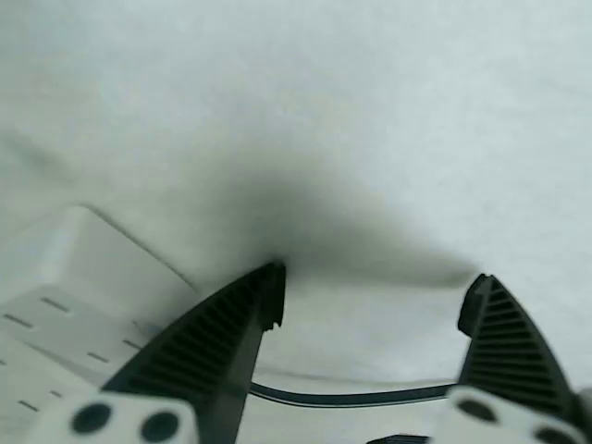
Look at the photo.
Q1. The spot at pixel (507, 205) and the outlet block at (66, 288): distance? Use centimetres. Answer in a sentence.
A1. The outlet block at (66, 288) lies at a distance from the spot at pixel (507, 205) of about 11 centimetres.

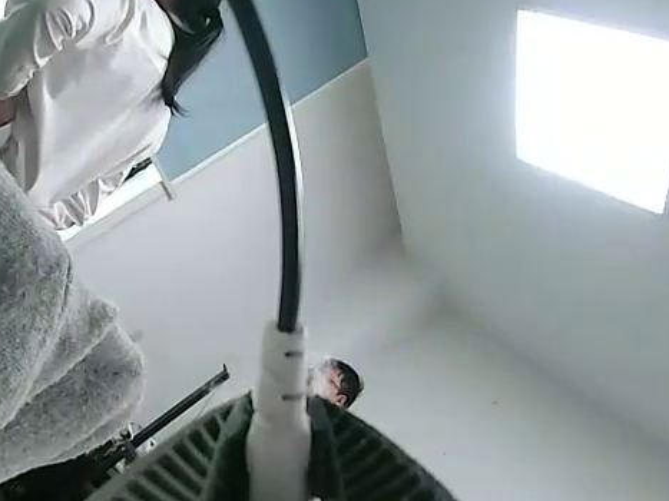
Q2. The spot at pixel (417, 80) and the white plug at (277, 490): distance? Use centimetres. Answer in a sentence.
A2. The white plug at (277, 490) lies at a distance from the spot at pixel (417, 80) of about 318 centimetres.

